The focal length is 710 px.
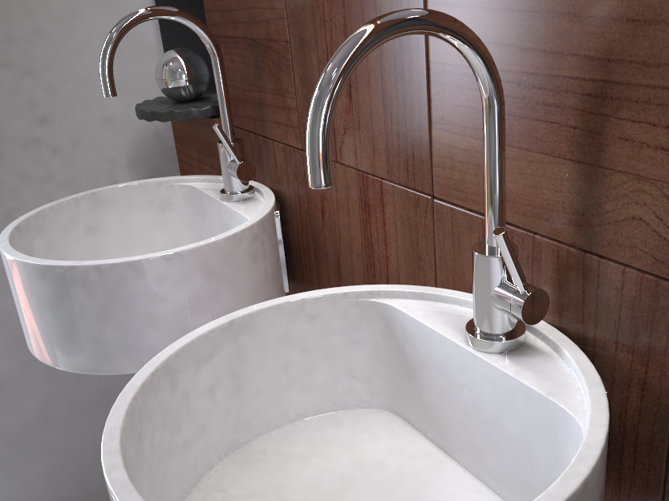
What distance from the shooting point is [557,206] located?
628mm

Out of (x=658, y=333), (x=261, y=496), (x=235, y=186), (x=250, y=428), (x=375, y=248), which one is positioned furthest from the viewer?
(x=235, y=186)

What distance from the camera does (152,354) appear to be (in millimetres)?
986

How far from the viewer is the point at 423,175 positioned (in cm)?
80

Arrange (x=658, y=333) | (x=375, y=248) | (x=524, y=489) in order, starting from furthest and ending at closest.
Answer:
(x=375, y=248) > (x=524, y=489) > (x=658, y=333)

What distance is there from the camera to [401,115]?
2.64ft

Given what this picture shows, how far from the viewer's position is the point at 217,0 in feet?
3.86

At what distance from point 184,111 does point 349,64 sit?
88cm

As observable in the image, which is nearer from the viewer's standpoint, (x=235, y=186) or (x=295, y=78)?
(x=295, y=78)

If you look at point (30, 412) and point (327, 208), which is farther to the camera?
point (30, 412)

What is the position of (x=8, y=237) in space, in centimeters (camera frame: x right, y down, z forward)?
(-48, -2, 107)

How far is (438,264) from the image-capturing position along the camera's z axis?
2.68 ft

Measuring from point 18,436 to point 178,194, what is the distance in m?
0.73

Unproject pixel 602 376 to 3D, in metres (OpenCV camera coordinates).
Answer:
(0.24, 0.11, 0.63)

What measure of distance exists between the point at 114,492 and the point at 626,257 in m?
0.43

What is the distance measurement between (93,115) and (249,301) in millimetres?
687

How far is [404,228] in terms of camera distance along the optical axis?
860 millimetres

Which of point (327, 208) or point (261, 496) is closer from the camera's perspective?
point (261, 496)

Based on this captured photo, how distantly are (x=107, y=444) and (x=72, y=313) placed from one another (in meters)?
0.44

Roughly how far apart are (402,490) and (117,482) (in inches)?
11.8

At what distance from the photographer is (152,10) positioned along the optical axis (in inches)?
40.9

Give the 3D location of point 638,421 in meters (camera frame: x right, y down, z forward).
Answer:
(0.27, 0.15, 0.61)

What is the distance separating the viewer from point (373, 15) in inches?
31.6
